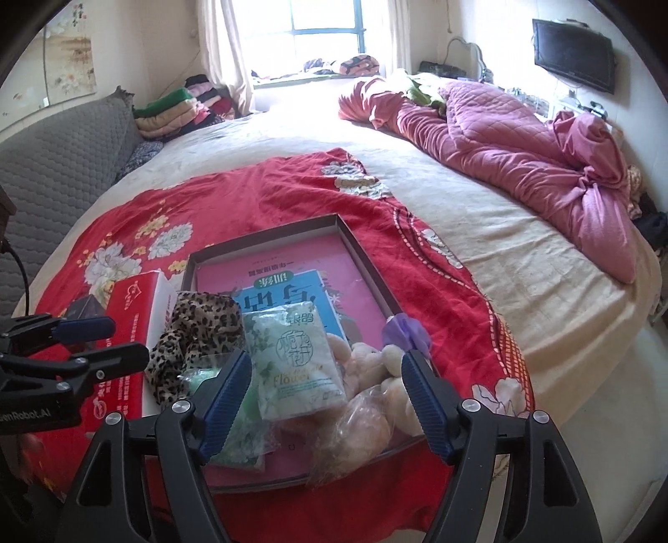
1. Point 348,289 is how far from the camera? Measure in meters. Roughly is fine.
0.30 meters
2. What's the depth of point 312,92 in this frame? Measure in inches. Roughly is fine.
87 inches
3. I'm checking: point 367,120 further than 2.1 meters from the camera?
No
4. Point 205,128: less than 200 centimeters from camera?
Yes
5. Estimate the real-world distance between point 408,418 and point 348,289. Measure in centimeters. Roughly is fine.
18 centimeters
